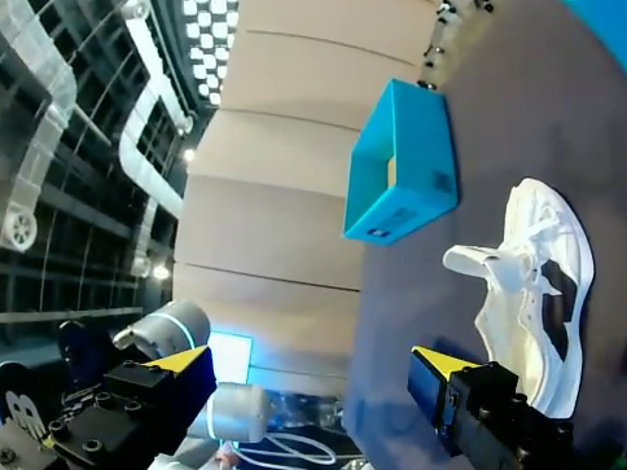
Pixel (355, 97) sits 223 cm from the camera.
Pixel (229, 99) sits 216 cm from the camera.
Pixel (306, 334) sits 197 cm from the camera.
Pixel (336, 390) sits 197 cm from the camera.
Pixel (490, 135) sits 39 cm from the camera.
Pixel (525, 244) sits 21 cm from the camera.
